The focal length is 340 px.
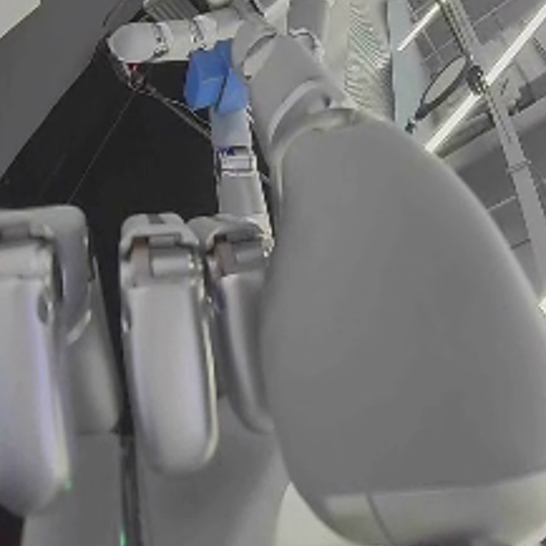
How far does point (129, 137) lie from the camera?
0.860m

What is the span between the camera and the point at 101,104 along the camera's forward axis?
814 mm

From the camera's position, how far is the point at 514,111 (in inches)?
108.30

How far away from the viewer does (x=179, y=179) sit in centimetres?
92.7

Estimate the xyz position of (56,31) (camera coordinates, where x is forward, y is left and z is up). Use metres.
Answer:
(0.320, 0.271, 0.215)

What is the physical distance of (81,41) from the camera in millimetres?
439

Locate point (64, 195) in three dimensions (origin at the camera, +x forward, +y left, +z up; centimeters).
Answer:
(76.1, 52.8, 13.2)

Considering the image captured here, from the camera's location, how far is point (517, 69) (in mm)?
2733

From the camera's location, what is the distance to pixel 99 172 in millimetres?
816

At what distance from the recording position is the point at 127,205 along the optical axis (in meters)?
0.848

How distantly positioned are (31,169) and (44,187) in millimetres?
47

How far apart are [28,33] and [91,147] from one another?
60.2cm

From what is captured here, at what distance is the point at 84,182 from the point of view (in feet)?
2.605

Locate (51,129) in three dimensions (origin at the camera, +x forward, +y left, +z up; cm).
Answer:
(72.7, 56.8, 25.7)
